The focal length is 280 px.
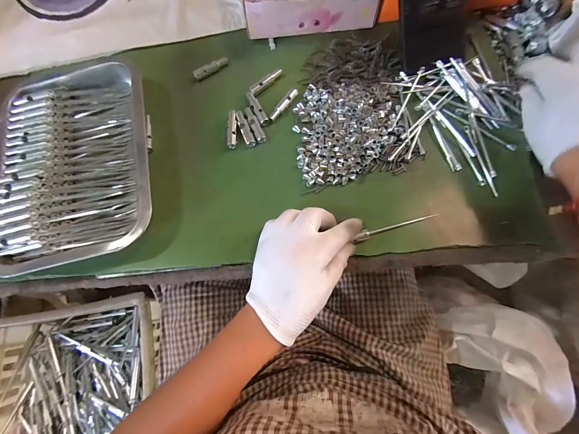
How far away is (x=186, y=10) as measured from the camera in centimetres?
41.6

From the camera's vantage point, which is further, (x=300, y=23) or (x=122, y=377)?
(x=122, y=377)

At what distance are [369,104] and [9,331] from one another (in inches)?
33.74

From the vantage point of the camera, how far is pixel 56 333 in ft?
2.093

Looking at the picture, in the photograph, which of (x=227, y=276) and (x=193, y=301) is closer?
(x=227, y=276)

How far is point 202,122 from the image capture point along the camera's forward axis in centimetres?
35.3

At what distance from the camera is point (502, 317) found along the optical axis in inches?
20.30

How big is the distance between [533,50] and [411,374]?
0.448m

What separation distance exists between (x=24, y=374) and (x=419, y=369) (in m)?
0.820

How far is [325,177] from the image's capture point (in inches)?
12.78

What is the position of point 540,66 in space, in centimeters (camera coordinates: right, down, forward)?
(25.0, -15.0, 27.5)

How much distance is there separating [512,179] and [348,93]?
211mm

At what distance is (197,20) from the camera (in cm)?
40.7

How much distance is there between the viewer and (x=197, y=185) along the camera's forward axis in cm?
33.1

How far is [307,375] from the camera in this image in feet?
1.126

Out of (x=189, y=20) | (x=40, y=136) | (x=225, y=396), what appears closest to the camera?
(x=225, y=396)

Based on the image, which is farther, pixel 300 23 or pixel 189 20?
pixel 189 20

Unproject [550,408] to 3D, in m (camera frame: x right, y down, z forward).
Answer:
(0.508, 0.372, 0.537)

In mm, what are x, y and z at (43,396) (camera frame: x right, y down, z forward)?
(-536, 390, 597)

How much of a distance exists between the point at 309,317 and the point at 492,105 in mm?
324

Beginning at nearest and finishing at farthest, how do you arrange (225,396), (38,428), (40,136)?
(225,396)
(40,136)
(38,428)

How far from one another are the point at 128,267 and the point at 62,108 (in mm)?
237

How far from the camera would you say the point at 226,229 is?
0.347 m
